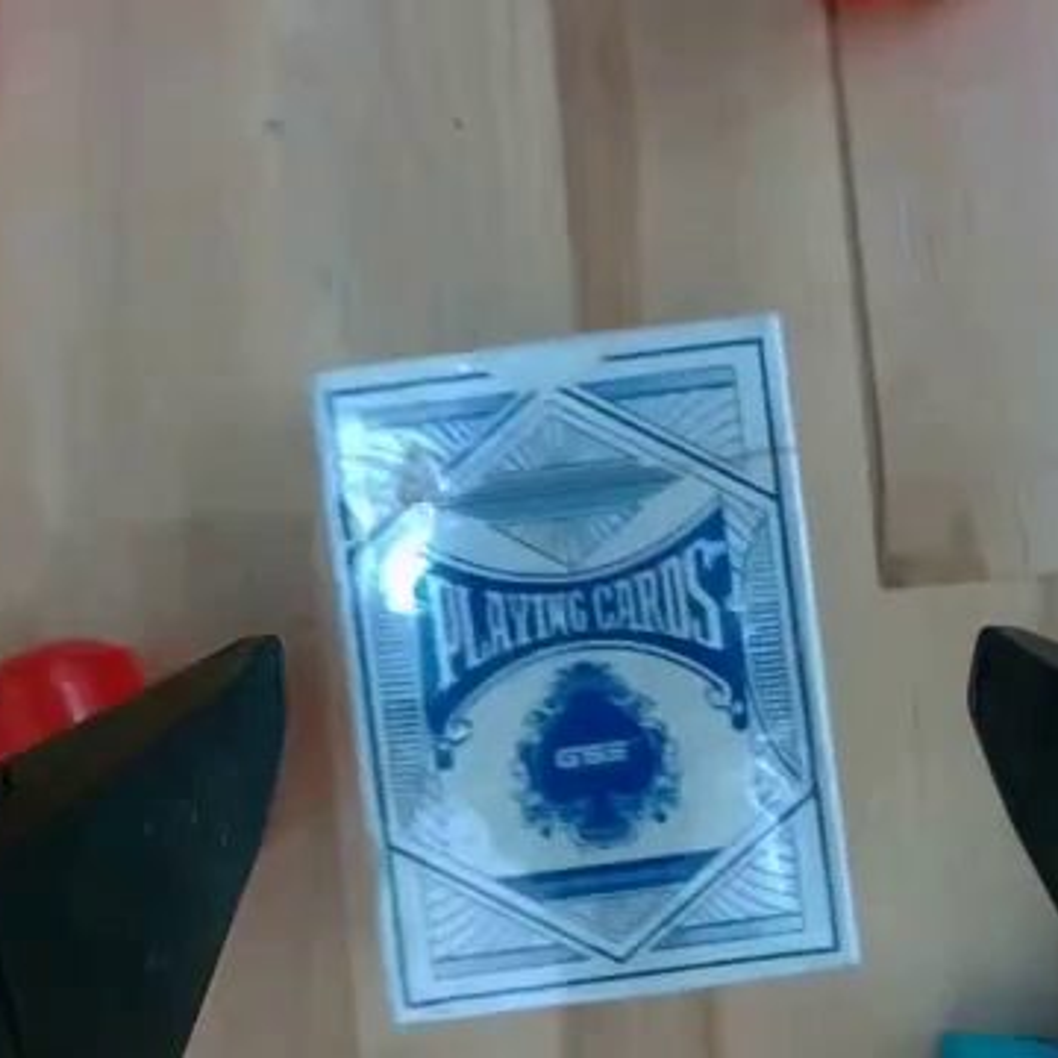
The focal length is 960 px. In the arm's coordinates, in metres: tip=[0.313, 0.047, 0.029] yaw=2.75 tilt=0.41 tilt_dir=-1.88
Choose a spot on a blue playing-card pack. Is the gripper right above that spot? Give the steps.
Blue playing-card pack: pixel (562, 489)
Going straight down, the gripper lands at: (646, 666)
Error right in the image ≈ -0.011 m
Error up in the image ≈ 0.024 m
Image right, in the arm's axes = (cos(yaw), sin(yaw)) = (cos(2.75), sin(2.75)) = (-0.924, 0.382)
Image up, in the arm's axes = (-sin(yaw), cos(yaw)) = (-0.382, -0.924)
Move = error right × image right + error up × image up = -0.011 × (-0.924, 0.382) + 0.024 × (-0.382, -0.924) = (0.001, -0.026) m
New position = tip + move = (0.313, 0.047) + (0.001, -0.026) = (0.314, 0.021) m
Distance to move = √(0.001² + (-0.026)²) = 0.026 m
Lined up (within 0.02 m)? 0.026 ≥ 0.02, so no
